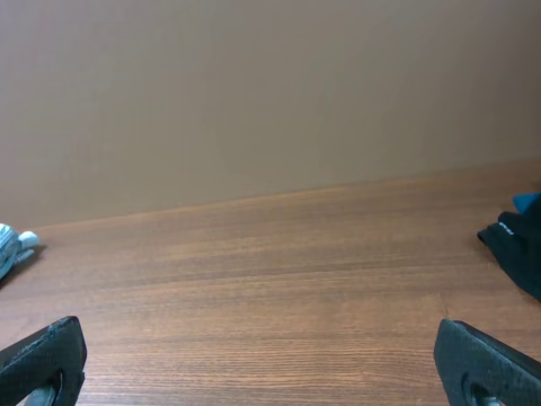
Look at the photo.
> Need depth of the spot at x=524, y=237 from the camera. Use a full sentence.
The z-distance from the camera to the spot at x=524, y=237 is 0.348 meters.
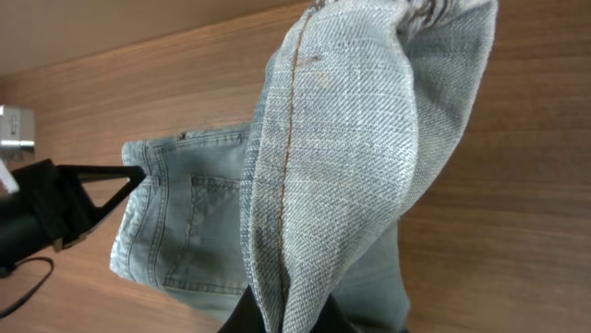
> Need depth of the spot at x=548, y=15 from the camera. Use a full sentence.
The z-distance from the camera to the spot at x=548, y=15 is 0.250 meters.
